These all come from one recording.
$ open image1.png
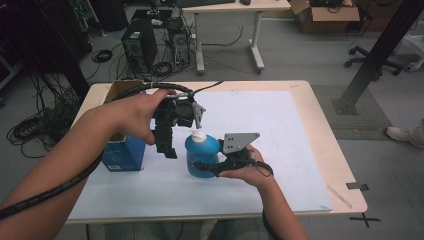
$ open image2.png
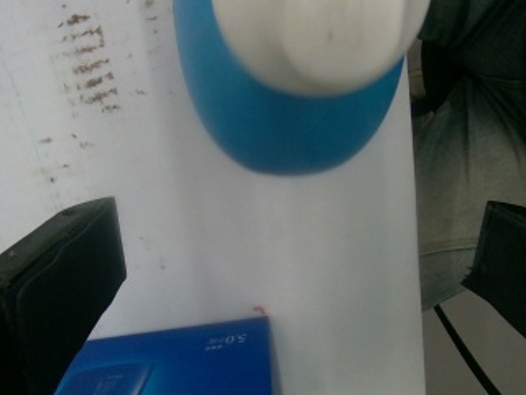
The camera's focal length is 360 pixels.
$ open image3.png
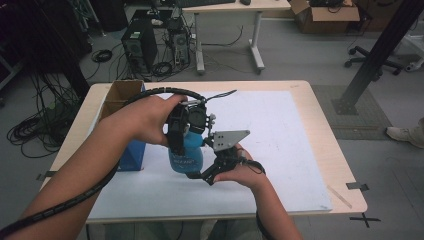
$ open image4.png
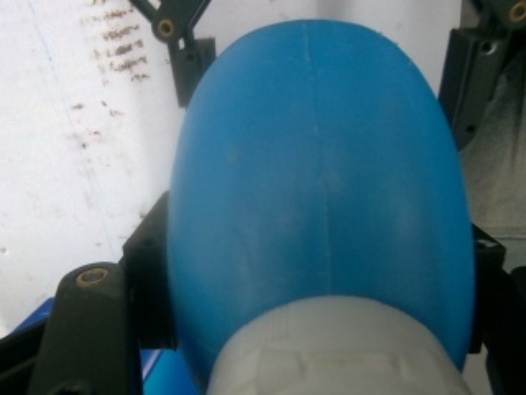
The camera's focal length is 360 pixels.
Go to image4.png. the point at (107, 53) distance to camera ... 10 inches
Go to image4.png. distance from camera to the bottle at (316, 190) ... 3 inches
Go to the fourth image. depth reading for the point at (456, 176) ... 3 inches
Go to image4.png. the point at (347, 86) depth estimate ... 3 inches
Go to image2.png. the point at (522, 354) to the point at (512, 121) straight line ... 41 inches
